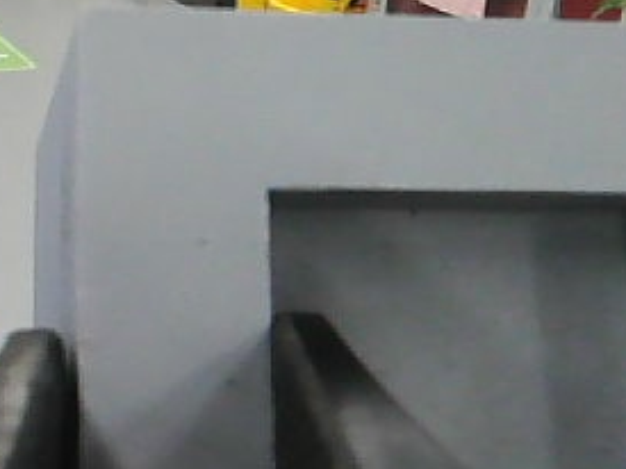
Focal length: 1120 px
- Guess how far the spot at (465, 340) is from the lens. Answer in cm.
- About 13.2 centimeters
- Guess how far the spot at (429, 335) is from the lens. Answer in cm.
- About 13.0 centimeters
- Guess how far the spot at (19, 454) is from the lens. Answer in cm.
- About 9.0 centimeters
- Guess how far the spot at (60, 390) is from the lens. Answer in cm.
- About 10.5 centimeters
- Guess how far the spot at (365, 244) is from the lens. Answer in cm.
- About 12.9 centimeters
